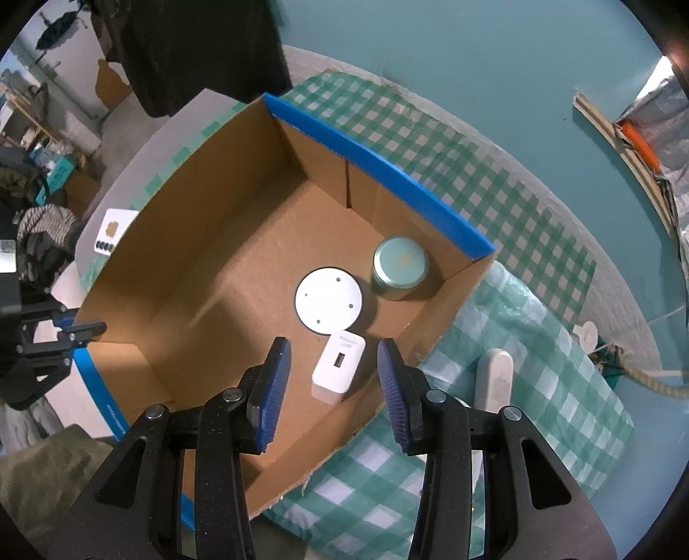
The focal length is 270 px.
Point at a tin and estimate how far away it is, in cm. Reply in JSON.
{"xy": [399, 267], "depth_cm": 19.2}
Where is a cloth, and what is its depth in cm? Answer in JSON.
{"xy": [538, 353], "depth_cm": 22.5}
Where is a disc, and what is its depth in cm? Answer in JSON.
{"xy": [328, 300], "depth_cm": 22.6}
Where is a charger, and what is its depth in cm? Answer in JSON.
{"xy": [338, 366], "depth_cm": 18.7}
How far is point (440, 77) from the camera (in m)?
0.535
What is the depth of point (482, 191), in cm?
61.5
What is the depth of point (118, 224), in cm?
29.7
